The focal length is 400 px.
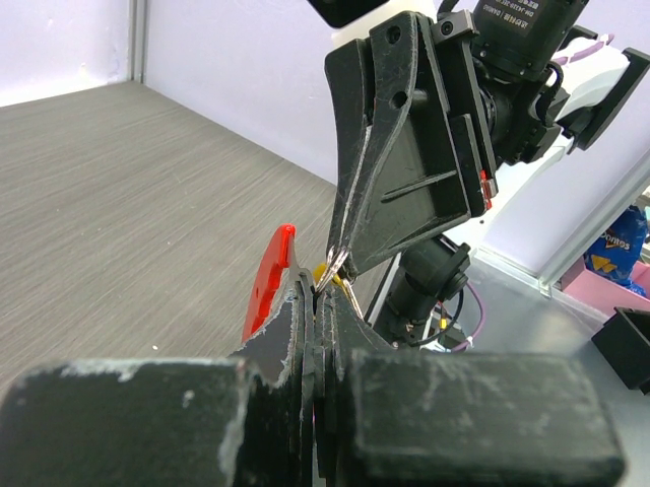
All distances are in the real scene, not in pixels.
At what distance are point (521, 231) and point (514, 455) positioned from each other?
850 mm

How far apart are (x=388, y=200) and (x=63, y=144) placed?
67.9cm

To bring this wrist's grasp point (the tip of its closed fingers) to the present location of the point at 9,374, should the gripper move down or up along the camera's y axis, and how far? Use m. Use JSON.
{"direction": "down", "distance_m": 0.102}

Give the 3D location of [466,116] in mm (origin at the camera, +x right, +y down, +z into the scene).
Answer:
(66, -61, 187)

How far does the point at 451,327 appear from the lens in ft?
1.948

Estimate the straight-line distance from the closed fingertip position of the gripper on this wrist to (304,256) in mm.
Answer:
488

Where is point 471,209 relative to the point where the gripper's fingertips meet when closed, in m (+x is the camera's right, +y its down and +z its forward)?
(0.074, -0.036, 0.044)

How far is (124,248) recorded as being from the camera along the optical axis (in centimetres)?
52.5

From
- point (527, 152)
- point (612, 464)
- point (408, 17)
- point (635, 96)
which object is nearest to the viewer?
point (612, 464)

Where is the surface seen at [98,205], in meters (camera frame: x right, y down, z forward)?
(-0.328, -0.058, 0.569)

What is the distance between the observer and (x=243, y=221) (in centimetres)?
65.1

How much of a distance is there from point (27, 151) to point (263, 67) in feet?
1.461

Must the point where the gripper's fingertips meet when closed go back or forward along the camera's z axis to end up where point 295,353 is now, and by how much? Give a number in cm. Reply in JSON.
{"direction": "back", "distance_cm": 6.7}

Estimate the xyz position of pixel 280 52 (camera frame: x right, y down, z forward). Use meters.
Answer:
(-0.089, -0.381, 0.779)

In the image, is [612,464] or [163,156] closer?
[612,464]

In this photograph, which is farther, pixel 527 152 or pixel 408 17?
pixel 527 152

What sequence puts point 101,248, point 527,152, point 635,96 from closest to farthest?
point 527,152, point 101,248, point 635,96

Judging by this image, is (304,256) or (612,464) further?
(304,256)

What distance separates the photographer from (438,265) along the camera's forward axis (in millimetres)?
502

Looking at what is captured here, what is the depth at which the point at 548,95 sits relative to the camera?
11.33 inches

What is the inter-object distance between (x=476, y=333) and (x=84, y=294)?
54.3cm

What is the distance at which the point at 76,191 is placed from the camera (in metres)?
0.576

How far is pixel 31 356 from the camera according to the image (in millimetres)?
385

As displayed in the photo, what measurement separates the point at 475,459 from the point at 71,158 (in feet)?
2.440

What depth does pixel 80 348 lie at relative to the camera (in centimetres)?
40.6

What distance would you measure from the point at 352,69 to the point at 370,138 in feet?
0.133

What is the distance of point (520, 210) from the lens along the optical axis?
77.1 cm
